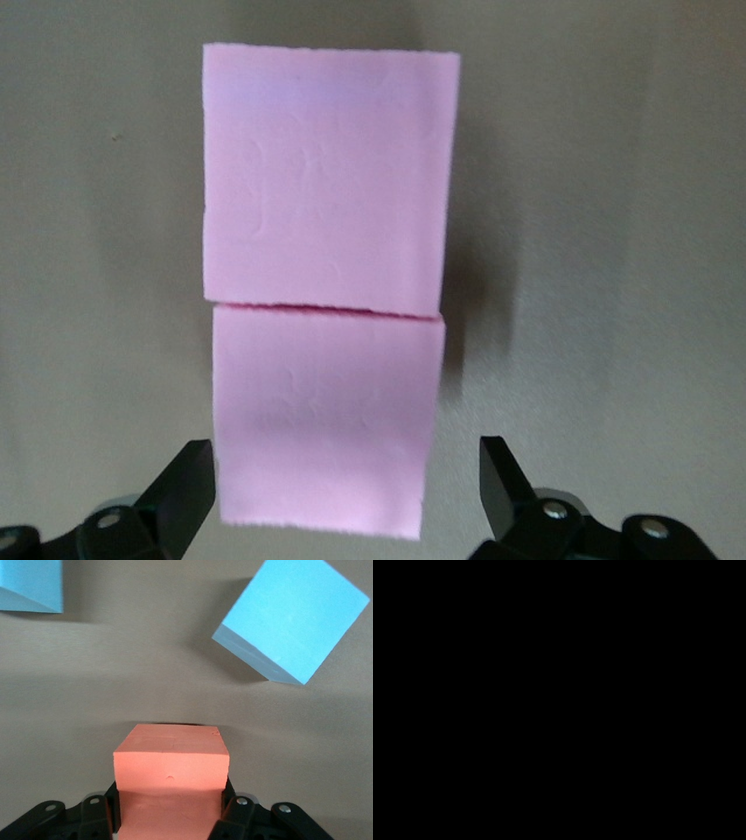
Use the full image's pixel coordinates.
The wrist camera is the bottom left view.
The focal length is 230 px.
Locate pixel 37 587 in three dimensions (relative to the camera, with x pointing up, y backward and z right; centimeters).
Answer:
(7.9, -15.4, -10.4)

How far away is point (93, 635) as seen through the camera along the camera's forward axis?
18.6 cm

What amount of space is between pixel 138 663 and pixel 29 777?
14.7 centimetres

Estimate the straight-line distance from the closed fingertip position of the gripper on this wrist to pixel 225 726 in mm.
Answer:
68

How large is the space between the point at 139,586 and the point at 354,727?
218mm

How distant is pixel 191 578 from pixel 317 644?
0.109 metres

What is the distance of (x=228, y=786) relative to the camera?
5.21 inches

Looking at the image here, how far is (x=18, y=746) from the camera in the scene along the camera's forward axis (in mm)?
201

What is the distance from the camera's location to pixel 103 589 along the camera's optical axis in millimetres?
181

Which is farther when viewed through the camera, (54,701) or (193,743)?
(54,701)

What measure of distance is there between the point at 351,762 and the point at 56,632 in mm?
280

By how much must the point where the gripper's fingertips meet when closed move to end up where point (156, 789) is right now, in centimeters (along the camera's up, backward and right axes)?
(1.6, 4.3, -0.6)

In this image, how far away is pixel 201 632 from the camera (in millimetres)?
185

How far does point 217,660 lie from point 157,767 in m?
0.107

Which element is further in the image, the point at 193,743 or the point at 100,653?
the point at 100,653

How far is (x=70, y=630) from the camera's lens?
186 millimetres

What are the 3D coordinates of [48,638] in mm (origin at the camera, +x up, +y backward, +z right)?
(53, -187, -117)

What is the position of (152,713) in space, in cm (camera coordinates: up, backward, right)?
(-0.9, -19.5, -3.1)

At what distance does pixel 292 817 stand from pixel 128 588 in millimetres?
190

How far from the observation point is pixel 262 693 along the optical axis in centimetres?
19.2

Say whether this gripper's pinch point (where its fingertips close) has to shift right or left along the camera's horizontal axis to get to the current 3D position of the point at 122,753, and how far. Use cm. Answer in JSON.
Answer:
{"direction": "left", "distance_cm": 2.4}

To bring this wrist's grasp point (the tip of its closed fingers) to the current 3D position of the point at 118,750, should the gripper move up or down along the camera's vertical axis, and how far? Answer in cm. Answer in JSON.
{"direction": "up", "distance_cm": 3.7}

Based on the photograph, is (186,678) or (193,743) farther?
(186,678)

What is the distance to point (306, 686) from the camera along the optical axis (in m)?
0.191

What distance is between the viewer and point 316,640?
0.128 meters
